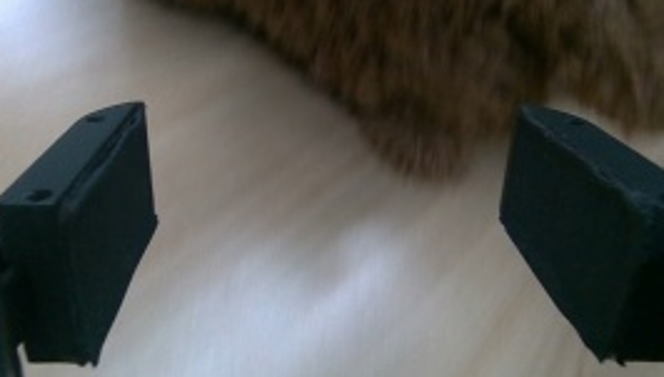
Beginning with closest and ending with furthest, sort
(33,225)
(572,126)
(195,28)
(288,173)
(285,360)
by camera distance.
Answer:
(33,225) < (572,126) < (285,360) < (288,173) < (195,28)

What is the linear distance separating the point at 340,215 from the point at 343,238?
0.034ft

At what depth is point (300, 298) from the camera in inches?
7.64

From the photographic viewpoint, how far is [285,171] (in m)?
0.227

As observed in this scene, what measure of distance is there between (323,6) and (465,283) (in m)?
0.120

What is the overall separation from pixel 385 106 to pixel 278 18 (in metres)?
0.061

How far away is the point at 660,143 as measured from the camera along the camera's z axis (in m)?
0.262

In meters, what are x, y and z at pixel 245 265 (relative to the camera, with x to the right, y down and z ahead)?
(-0.032, 0.028, 0.199)

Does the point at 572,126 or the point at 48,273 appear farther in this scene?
the point at 572,126

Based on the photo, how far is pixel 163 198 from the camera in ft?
0.695

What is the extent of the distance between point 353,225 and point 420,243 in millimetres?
27

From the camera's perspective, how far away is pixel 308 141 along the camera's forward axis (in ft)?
0.781

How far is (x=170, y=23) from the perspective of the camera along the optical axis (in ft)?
0.906

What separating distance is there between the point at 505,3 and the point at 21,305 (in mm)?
174

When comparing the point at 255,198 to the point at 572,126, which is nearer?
the point at 572,126

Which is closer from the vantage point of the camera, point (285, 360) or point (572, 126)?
point (572, 126)

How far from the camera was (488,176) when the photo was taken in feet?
0.781

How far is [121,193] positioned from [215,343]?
4.14 inches

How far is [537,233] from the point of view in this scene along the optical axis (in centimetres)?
9.8

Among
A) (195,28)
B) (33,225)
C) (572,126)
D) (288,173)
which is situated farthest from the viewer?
(195,28)

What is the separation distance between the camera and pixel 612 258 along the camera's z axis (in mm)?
80

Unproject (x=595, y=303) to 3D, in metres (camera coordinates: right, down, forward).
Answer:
(0.039, 0.017, 0.084)

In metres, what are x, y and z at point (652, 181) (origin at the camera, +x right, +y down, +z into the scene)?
(0.045, -0.001, 0.079)
